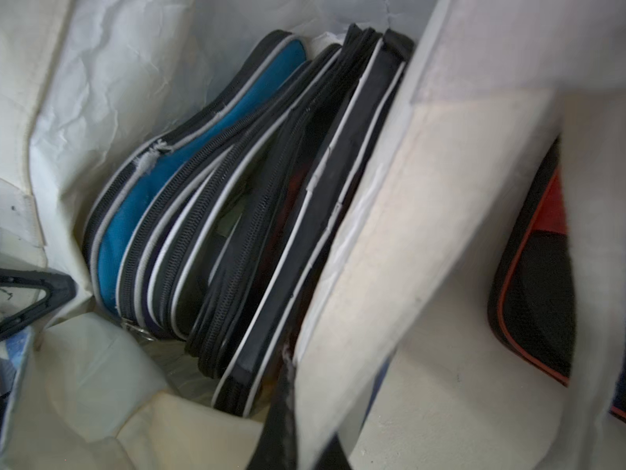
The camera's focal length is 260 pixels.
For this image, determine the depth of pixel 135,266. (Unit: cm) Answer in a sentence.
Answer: Pixel 135,266 is at a depth of 15.8 centimetres.
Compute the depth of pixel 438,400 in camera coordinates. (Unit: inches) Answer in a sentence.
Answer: From the lens, pixel 438,400 is about 9.3 inches away.
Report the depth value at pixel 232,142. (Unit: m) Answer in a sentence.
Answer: Relative to the camera, pixel 232,142 sits at a depth of 0.167 metres.
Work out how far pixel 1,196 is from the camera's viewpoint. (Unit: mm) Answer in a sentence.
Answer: Pixel 1,196 is at a depth of 146 millimetres.
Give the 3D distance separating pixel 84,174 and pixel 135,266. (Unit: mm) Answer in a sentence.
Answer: Pixel 84,174 and pixel 135,266 sit about 65 millimetres from each other.
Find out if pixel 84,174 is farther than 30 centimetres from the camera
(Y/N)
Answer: N
